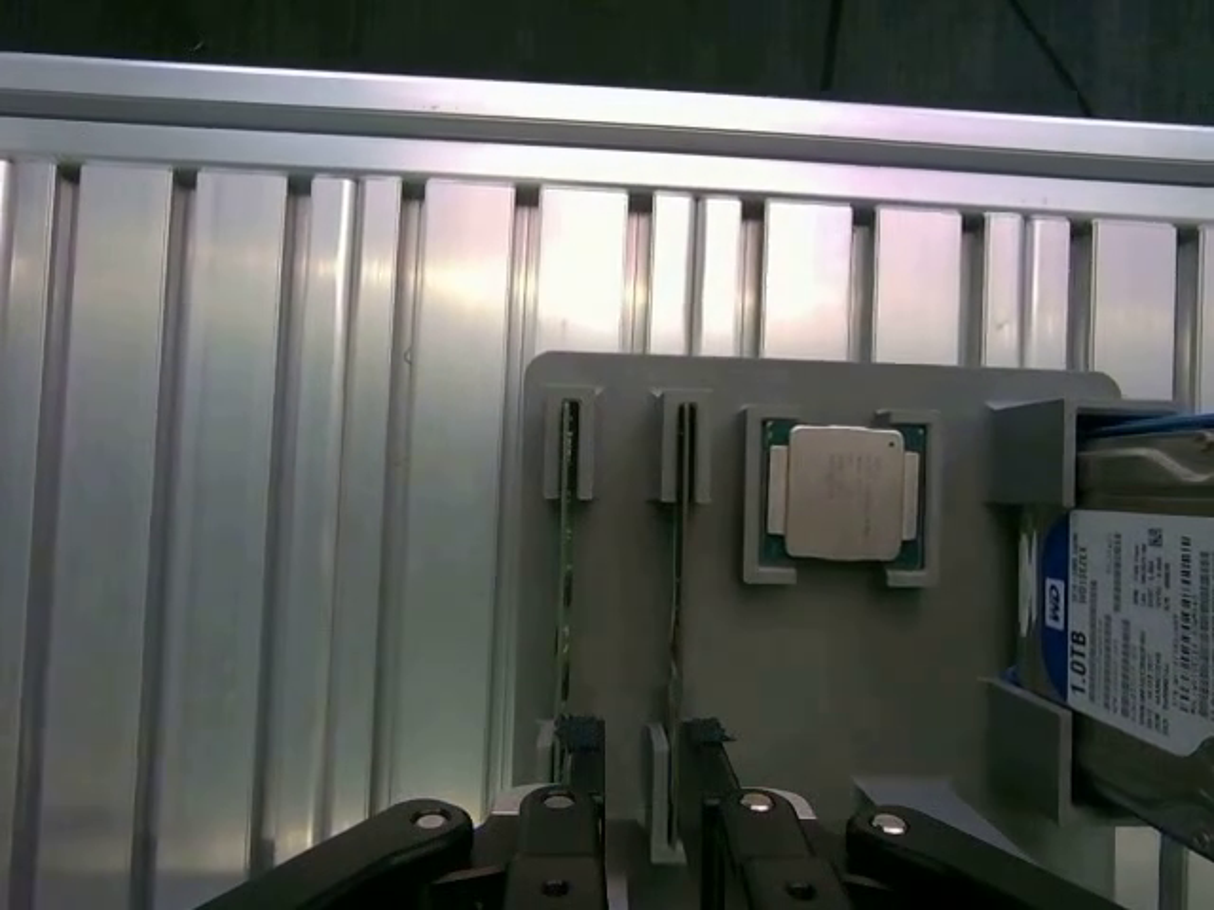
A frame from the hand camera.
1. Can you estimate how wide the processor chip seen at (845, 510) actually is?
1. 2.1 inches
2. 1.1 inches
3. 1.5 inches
3.
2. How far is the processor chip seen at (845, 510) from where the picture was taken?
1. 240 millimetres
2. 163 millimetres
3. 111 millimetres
1.
